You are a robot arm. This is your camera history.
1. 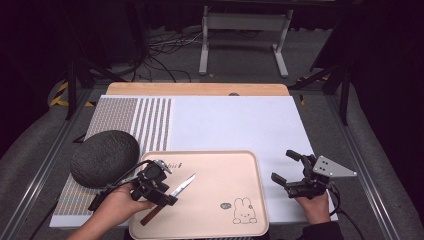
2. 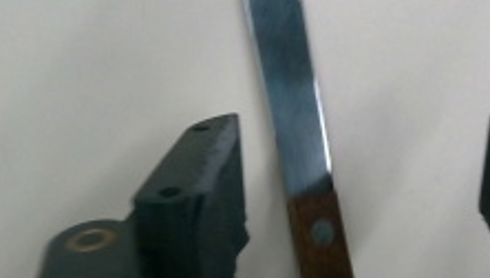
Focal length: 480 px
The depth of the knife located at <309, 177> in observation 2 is 0.129 metres.
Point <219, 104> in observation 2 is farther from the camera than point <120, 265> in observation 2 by 0.061 metres.
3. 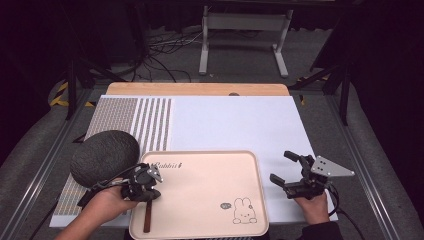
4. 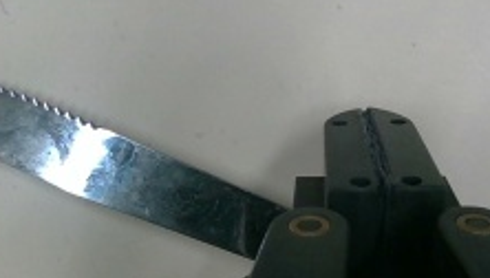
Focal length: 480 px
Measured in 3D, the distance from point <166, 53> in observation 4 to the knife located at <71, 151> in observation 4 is 0.029 metres.
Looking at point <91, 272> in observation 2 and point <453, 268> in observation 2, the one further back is point <453, 268> in observation 2.
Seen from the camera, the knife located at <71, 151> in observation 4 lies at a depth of 0.112 metres.
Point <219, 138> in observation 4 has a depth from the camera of 0.110 metres.
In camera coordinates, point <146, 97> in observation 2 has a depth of 0.128 metres.
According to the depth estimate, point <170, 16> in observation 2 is 0.131 metres from the camera.
